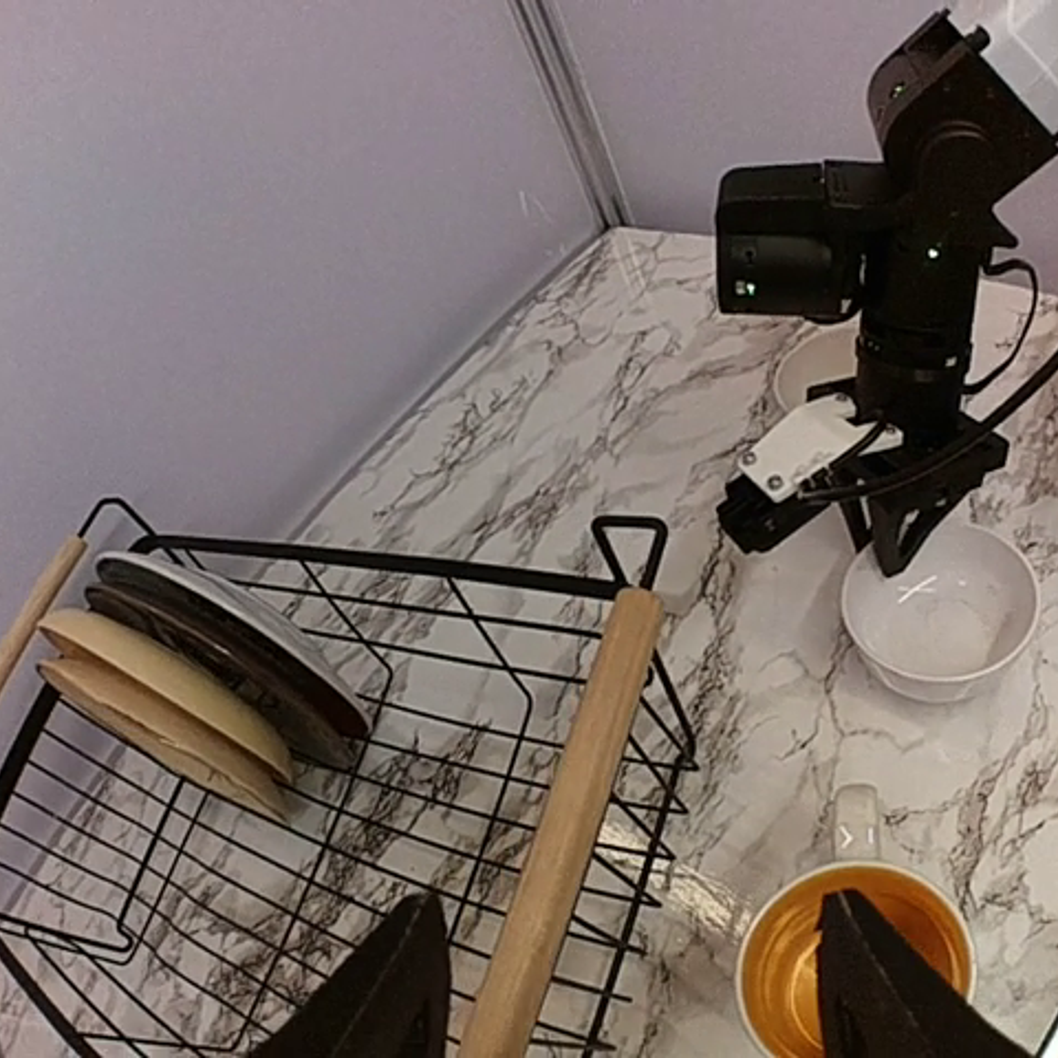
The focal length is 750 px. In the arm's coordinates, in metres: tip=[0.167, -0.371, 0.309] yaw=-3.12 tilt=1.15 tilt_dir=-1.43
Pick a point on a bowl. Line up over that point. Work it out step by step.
Bowl: at (942, 629)
Going straight down, the gripper lands at: (771, 1018)
Offset right in the image ~ 0.117 m
Offset up in the image ~ 0.214 m
Image right, in the arm's axes = (cos(yaw), sin(yaw)) = (cos(-3.12), sin(-3.12)) = (-1.000, -0.022)
Image up, in the arm's axes = (-sin(yaw), cos(yaw)) = (0.022, -1.000)
Move = offset right * image right + offset up * image up = 0.117 * (-1.000, -0.022) + 0.214 * (0.022, -1.000) = (-0.112, -0.217) m
Goal = tip + move = (0.167, -0.371) + (-0.112, -0.217) = (0.055, -0.588) m
Length of the move = sqrt((-0.112)**2 + (-0.217)**2) = 0.244 m
Already lined up (within 0.02 m)? 0.244 >= 0.02, so no
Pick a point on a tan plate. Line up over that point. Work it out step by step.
Tan plate: at (78, 633)
Going straight down, the gripper lands at: (771, 1018)
Offset right in the image ~ -0.340 m
Offset up in the image ~ 0.164 m
Image right, in the arm's axes = (cos(yaw), sin(yaw)) = (cos(-3.12), sin(-3.12)) = (-1.000, -0.022)
Image up, in the arm's axes = (-sin(yaw), cos(yaw)) = (0.022, -1.000)
Move = offset right * image right + offset up * image up = -0.340 * (-1.000, -0.022) + 0.164 * (0.022, -1.000) = (0.344, -0.157) m
Goal = tip + move = (0.167, -0.371) + (0.344, -0.157) = (0.511, -0.528) m
Length of the move = sqrt(0.344**2 + (-0.157)**2) = 0.378 m
Already lined up (within 0.02 m)? 0.378 >= 0.02, so no
